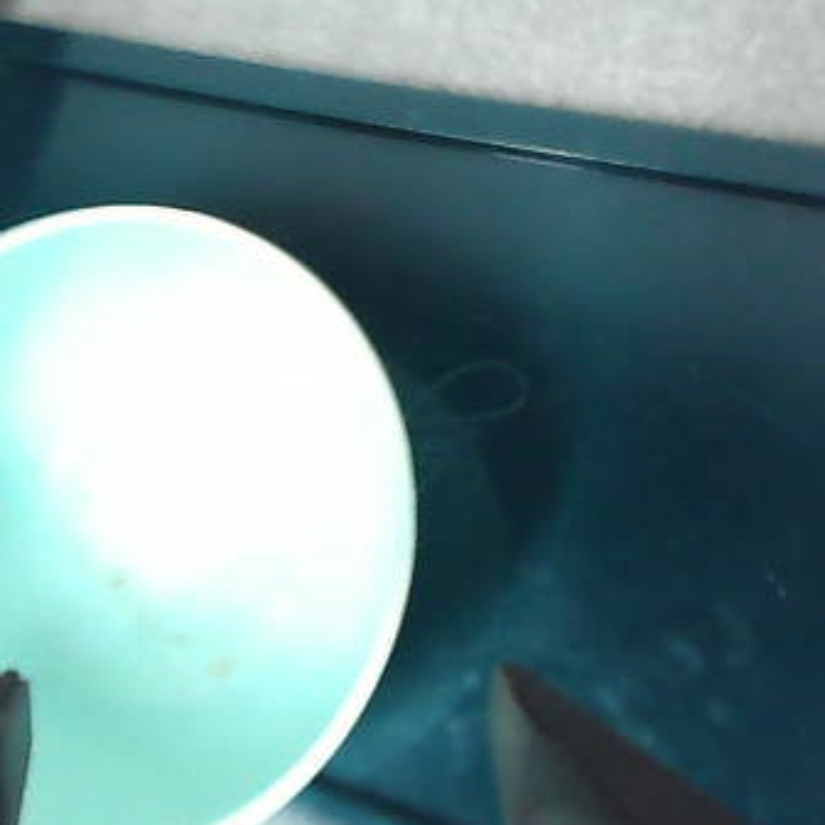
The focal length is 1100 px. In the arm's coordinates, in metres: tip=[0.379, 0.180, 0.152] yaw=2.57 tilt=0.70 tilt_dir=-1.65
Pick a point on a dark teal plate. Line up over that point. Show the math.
Dark teal plate: pixel (708, 374)
Going straight down, the gripper lands at: (463, 707)
Offset right in the picture ≈ 0.053 m
Offset up in the picture ≈ 0.066 m
Picture right, in the arm's axes = (cos(yaw), sin(yaw)) = (cos(2.57), sin(2.57)) = (-0.841, 0.541)
Picture up, in the arm's axes = (-sin(yaw), cos(yaw)) = (-0.541, -0.841)
Move = offset right · picture right + offset up · picture up = 0.053 · (-0.841, 0.541) + 0.066 · (-0.541, -0.841) = (-0.080, -0.027) m
Goal = tip + move = (0.379, 0.180) + (-0.080, -0.027) = (0.299, 0.153) m
Distance to move = √((-0.080)² + (-0.027)²) = 0.084 m
Already lined up (within 0.02 m)? 0.084 ≥ 0.02, so no
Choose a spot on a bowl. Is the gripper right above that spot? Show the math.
Bowl: pixel (106, 467)
Going straight down, the gripper lands at: (463, 707)
Offset right in the picture ≈ -0.080 m
Offset up in the picture ≈ 0.053 m
Picture right, in the arm's axes = (cos(yaw), sin(yaw)) = (cos(2.57), sin(2.57)) = (-0.841, 0.541)
Picture up, in the arm's axes = (-sin(yaw), cos(yaw)) = (-0.541, -0.841)
Move = offset right · picture right + offset up · picture up = -0.080 · (-0.841, 0.541) + 0.053 · (-0.541, -0.841) = (0.039, -0.088) m
Goal = tip + move = (0.379, 0.180) + (0.039, -0.088) = (0.418, 0.092) m
Distance to move = √(0.039² + (-0.088)²) = 0.096 m
Lined up (within 0.02 m)? 0.096 ≥ 0.02, so no
